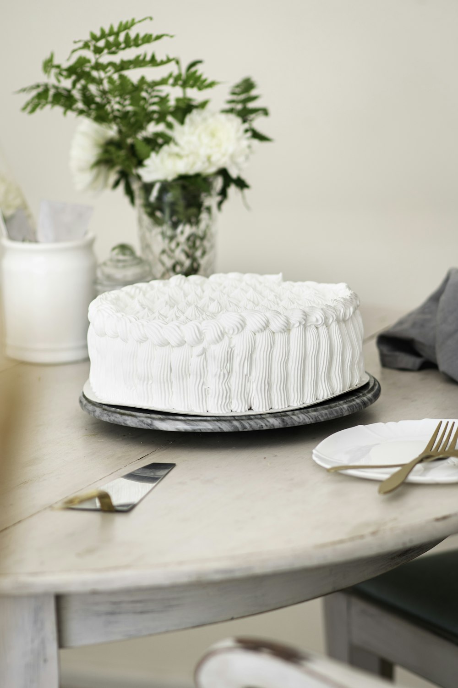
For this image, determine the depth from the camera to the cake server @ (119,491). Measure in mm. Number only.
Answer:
1022
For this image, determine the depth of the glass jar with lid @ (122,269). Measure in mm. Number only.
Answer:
1493
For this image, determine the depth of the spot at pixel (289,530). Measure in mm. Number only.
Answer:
940
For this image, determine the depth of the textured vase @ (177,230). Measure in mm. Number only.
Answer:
1600
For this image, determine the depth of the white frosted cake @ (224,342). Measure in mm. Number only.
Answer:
1096
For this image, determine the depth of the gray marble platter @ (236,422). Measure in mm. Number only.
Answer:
1095
